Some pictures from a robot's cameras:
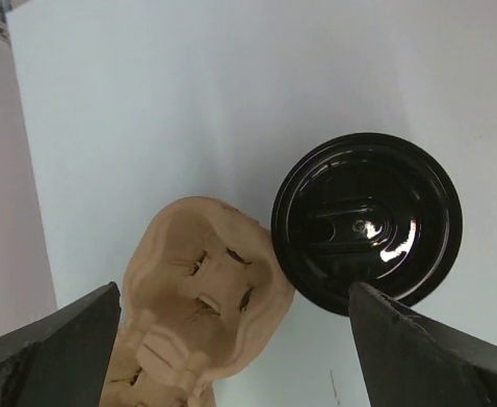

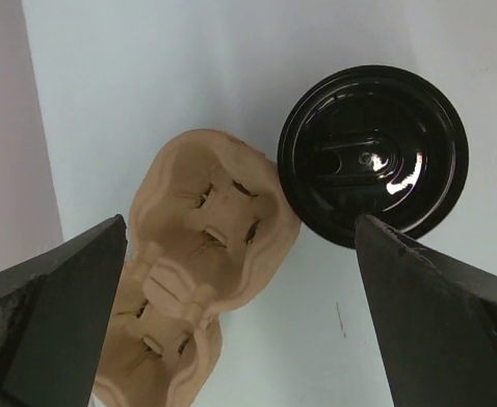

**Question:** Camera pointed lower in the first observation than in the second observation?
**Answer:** no

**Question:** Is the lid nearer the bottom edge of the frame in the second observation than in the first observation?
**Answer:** no

